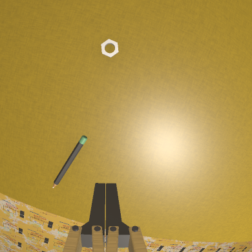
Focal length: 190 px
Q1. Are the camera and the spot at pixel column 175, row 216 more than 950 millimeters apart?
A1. no

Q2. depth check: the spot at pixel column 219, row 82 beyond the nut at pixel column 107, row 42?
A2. yes

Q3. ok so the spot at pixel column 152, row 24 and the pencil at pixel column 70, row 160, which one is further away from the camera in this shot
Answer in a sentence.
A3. Of the spot at pixel column 152, row 24 and the pencil at pixel column 70, row 160, the camera is farther from the pencil at pixel column 70, row 160.

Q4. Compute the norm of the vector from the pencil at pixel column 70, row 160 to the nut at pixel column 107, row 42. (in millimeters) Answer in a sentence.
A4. The pencil at pixel column 70, row 160 and the nut at pixel column 107, row 42 sit about 214 millimeters from each other.

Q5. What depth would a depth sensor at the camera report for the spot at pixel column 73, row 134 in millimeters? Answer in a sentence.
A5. From the lens, the spot at pixel column 73, row 134 is about 330 millimeters away.

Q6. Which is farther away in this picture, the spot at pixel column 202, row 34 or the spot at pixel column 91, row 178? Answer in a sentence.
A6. Between the spot at pixel column 202, row 34 and the spot at pixel column 91, row 178, the more distant from the lens is the spot at pixel column 91, row 178.

